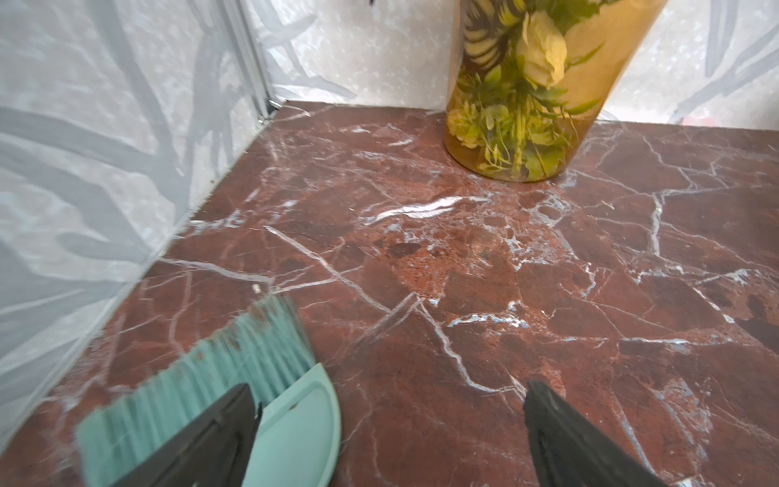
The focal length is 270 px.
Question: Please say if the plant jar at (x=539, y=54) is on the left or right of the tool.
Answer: Right, no doubt.

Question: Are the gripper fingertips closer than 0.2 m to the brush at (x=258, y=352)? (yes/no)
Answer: yes

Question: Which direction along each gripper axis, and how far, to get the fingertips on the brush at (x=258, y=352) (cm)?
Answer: You'd move 8.2 cm left, 4.9 cm down and 6.2 cm forward.

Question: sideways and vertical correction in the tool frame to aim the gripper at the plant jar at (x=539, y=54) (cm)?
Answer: It's 11.5 cm right and 11.3 cm up.

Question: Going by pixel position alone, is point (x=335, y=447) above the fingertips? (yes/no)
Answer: No.

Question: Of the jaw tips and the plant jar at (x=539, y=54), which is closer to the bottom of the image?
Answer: The jaw tips are closer to the bottom edge than the plant jar at (x=539, y=54).

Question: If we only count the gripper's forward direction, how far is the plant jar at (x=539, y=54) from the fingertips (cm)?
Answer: 18.2 cm forward.

